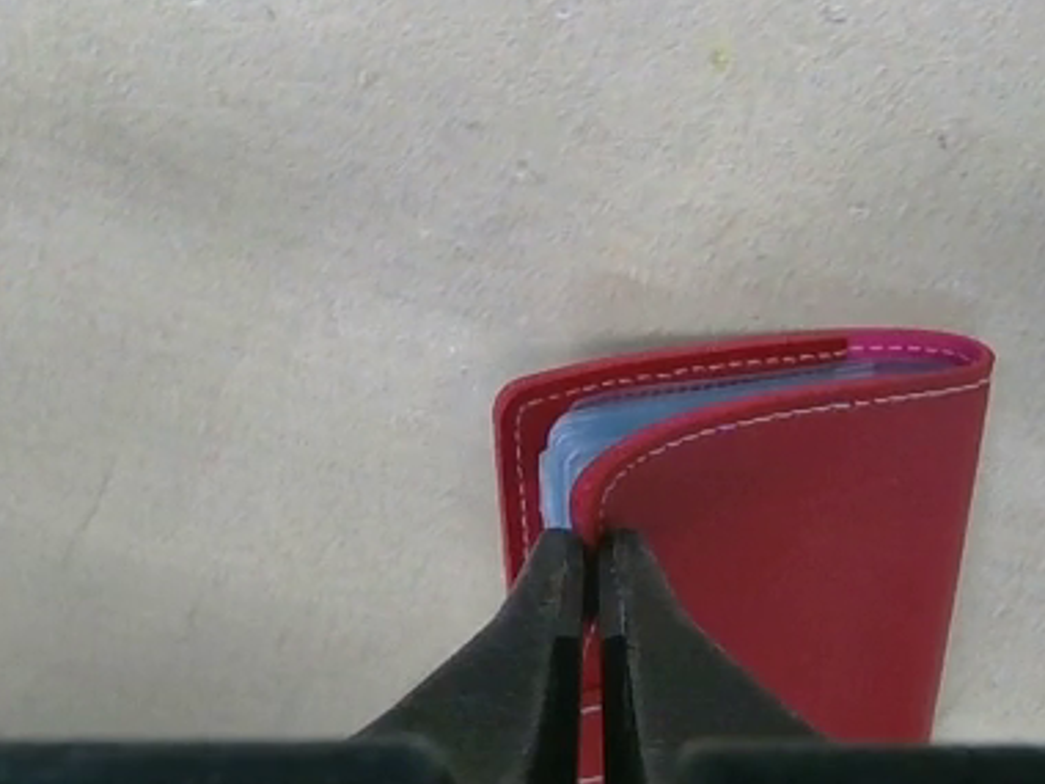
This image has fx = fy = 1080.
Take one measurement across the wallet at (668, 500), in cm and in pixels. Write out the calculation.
Actual size ≈ 8.1 cm
Edges: (499, 474), (961, 547)
Size in the image = √((961 - 499)² + (547 - 474)²) = 468 px
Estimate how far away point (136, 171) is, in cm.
17.4
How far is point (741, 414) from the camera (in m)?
0.16
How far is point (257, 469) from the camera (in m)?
0.20
